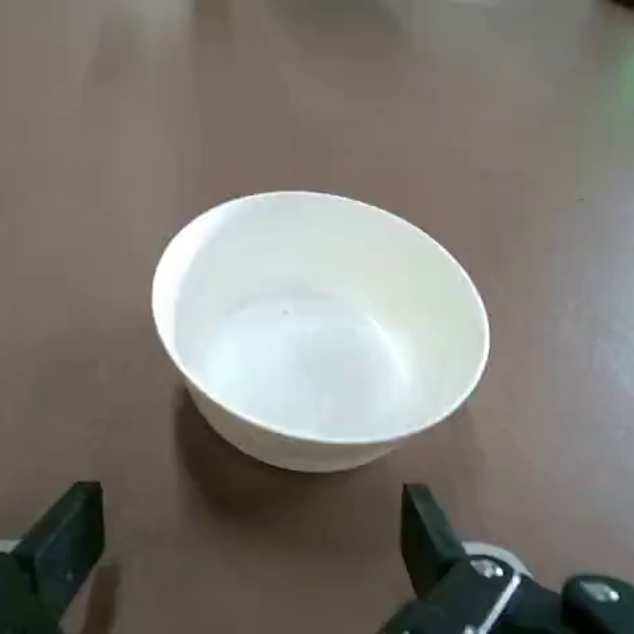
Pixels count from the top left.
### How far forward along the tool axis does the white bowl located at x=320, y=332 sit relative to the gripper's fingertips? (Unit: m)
0.08 m

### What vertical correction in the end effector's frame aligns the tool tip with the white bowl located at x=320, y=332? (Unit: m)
Up by 0.04 m

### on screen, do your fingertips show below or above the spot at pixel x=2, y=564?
Above

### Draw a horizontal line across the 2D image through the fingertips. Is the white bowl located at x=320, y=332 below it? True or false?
False

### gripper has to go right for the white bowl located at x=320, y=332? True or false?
True

